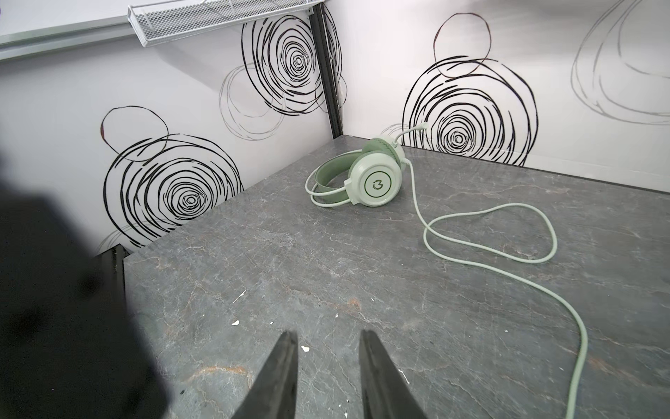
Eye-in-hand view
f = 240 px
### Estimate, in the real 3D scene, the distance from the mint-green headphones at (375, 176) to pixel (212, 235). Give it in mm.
375 mm

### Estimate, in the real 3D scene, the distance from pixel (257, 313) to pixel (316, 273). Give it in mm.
102 mm

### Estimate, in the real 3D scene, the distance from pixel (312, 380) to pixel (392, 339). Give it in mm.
101 mm

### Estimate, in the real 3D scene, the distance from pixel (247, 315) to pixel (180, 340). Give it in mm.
99 mm

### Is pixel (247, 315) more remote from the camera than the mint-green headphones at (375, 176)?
no

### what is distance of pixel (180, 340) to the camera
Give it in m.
Its depth is about 0.335 m.

